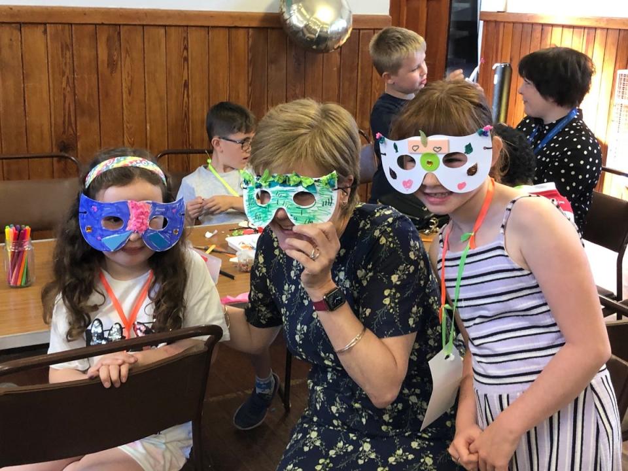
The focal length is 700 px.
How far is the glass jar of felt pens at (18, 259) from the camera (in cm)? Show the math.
Opposite edges: (18, 224), (20, 287)
Physical size ≈ 18.7 cm
Size in the image = √((20 - 18)² + (287 - 224)²) = 63 px
Distance from the camera = focal length · physical size / size in the image = 700 · 18.7 / 63 = 207.8 cm
